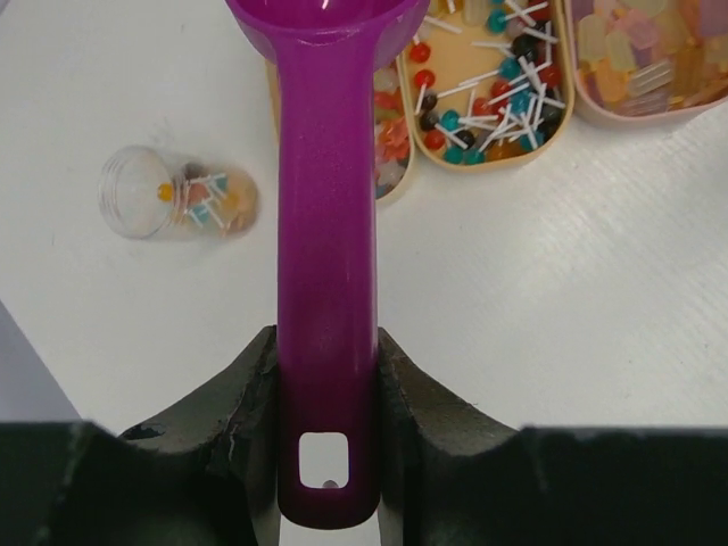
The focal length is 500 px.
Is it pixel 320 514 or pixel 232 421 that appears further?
pixel 320 514

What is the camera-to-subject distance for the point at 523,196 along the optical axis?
14.32 inches

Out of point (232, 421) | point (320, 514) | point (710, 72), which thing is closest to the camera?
point (232, 421)

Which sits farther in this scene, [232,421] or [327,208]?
[327,208]

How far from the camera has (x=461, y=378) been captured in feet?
1.26

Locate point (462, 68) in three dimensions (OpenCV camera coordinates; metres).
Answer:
(0.070, -0.147, 0.360)

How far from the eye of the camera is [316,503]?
10.1 cm

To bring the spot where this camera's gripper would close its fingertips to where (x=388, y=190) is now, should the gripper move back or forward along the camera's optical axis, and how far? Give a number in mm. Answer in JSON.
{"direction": "forward", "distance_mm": 205}

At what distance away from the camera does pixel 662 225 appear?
34.1 centimetres

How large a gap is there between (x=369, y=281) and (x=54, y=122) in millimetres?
507

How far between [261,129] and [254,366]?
347 millimetres

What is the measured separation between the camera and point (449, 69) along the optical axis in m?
0.36

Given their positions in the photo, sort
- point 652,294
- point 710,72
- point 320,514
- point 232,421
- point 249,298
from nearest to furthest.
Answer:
point 232,421 → point 320,514 → point 710,72 → point 652,294 → point 249,298

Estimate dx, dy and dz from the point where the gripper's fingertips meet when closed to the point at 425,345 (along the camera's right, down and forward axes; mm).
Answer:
(58, 37, 242)

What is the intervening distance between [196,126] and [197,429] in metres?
0.41

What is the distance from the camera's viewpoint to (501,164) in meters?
0.33

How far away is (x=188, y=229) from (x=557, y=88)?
275 millimetres

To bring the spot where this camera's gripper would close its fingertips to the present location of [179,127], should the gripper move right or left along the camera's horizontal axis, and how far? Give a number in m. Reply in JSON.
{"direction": "left", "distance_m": 0.157}

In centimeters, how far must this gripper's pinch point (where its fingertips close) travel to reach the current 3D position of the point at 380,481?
5.1

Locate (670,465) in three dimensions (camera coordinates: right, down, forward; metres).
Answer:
(0.020, 0.013, 0.033)

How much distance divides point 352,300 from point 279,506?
4.7 centimetres

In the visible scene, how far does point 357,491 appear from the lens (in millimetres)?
102

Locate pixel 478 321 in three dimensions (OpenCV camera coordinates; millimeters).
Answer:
(86, 37, 379)

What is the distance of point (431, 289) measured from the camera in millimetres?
387

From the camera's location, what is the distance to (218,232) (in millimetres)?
388

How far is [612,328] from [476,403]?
0.365ft

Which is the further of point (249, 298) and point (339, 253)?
point (249, 298)
